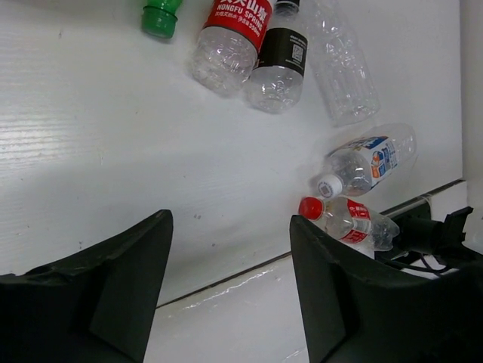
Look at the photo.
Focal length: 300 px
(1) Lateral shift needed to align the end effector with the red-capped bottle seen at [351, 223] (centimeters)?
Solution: 15.5 to the right
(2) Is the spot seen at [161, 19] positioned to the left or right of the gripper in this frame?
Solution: left
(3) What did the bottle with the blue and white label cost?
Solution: Can't tell from the photo
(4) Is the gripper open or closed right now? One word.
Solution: Open
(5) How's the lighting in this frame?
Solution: Dim, darker toward the edges
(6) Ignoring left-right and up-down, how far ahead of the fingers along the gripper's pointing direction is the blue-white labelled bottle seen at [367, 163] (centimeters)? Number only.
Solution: 19.2
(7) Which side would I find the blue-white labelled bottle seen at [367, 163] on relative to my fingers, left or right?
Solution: right
